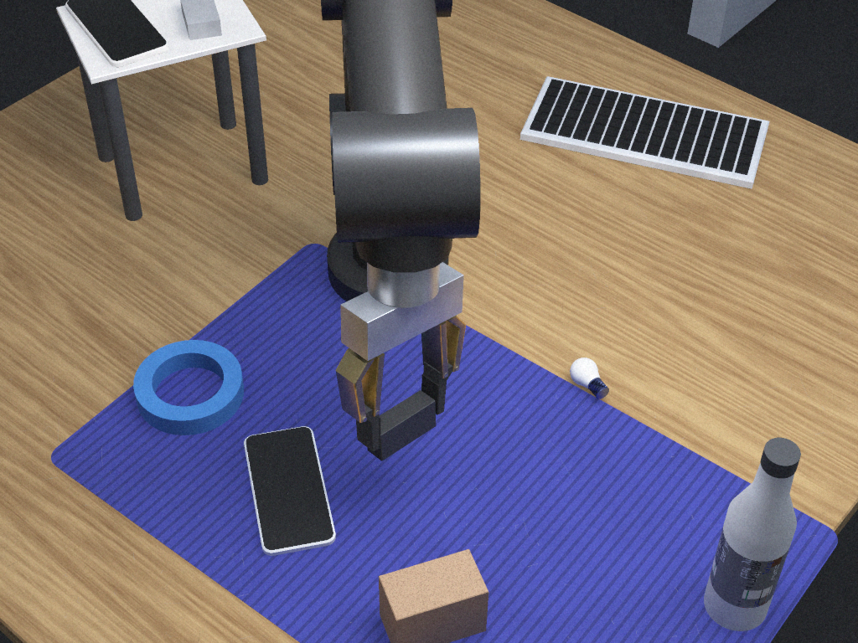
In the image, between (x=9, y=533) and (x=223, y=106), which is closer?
(x=9, y=533)

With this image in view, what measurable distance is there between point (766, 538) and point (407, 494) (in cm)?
37.5

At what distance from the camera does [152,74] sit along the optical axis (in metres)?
1.881

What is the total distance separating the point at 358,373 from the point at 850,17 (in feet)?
8.440

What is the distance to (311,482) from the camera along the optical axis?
139.3 cm

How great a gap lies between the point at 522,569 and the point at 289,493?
245mm

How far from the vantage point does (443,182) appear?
1.096 metres

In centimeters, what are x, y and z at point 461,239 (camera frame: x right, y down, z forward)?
(3.9, -9.8, 165.7)

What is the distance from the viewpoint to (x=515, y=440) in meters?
1.443

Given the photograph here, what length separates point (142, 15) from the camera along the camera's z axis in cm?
157.9

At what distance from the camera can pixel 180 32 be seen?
157.1 centimetres

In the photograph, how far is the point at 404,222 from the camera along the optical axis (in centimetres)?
111.3

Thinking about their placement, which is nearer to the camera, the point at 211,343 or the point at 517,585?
the point at 517,585

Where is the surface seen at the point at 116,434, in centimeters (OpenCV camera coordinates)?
(-32.7, 11.8, 144.5)

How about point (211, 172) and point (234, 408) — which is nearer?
point (234, 408)

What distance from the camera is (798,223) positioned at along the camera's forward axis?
1682 mm

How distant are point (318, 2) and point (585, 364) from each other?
2.643ft
